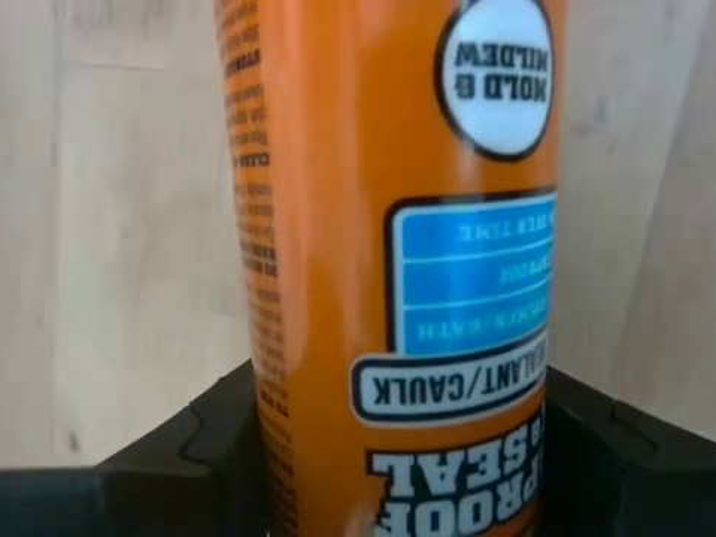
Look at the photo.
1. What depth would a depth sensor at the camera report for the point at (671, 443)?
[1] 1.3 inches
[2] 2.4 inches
2
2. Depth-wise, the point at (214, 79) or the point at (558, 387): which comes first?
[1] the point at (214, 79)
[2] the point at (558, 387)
2
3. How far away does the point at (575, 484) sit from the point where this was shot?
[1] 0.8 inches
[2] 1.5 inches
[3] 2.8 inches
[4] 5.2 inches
3
